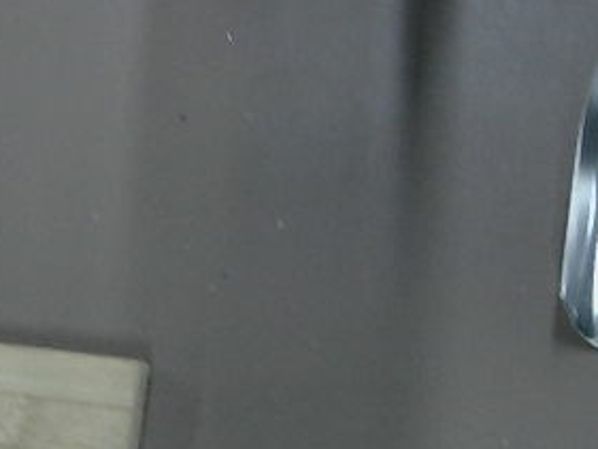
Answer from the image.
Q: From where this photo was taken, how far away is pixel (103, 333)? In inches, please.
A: Estimated at 17.4 inches.
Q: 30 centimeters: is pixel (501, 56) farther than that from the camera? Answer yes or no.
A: yes
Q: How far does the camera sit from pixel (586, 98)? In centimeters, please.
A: Pixel (586, 98) sits about 43.3 centimeters away.
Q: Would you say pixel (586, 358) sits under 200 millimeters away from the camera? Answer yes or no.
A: no
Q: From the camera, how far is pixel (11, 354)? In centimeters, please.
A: I'd say 42.9 centimeters.
